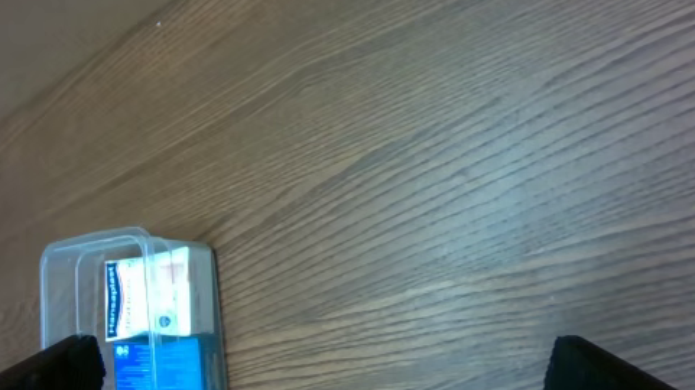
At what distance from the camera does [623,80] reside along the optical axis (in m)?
0.339

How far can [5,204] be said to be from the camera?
1.934ft

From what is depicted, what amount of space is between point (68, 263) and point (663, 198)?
0.478m

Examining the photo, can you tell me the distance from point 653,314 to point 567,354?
28.4cm

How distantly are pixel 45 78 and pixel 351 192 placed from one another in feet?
1.442

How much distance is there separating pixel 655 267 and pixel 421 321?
0.164m

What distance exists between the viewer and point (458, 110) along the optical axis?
381 mm

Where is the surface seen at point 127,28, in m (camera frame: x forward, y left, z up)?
(0.523, 0.254, 0.193)

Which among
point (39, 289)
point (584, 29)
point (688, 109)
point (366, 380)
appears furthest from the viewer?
point (39, 289)

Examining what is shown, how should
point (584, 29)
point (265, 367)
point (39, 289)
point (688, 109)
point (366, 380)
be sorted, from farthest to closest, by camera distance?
point (39, 289) → point (265, 367) → point (366, 380) → point (584, 29) → point (688, 109)

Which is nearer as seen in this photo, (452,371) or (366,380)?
(452,371)

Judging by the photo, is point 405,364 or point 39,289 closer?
point 405,364

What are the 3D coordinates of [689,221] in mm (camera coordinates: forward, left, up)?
(318, -223, -17)

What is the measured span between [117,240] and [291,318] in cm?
16.8

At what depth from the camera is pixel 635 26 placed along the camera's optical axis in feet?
1.114

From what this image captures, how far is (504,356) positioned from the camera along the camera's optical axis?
35.2 cm

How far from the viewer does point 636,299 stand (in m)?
0.325

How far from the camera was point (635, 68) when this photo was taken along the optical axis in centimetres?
33.7

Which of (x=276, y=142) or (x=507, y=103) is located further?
(x=276, y=142)

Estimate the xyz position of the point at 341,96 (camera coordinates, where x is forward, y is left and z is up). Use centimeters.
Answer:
(42.0, 0.6, 8.9)

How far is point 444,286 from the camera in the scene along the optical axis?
0.372 meters

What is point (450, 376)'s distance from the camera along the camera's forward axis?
36.5 centimetres

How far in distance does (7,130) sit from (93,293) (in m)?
0.322
